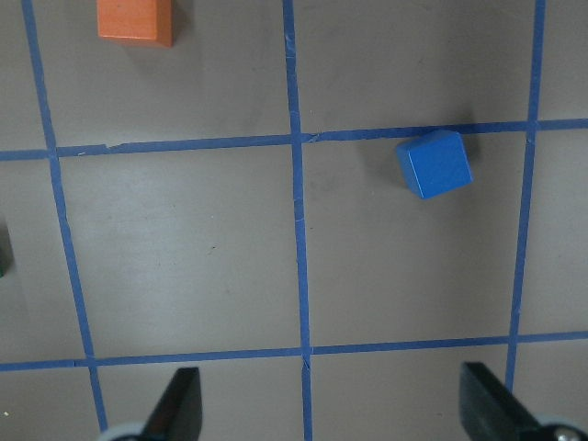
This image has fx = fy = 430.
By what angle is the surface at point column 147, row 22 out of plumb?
87 deg
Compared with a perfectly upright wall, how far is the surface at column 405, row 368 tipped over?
90 deg
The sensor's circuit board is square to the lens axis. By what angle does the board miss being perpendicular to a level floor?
75 deg
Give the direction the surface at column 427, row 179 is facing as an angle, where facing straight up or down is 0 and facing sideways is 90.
3 deg
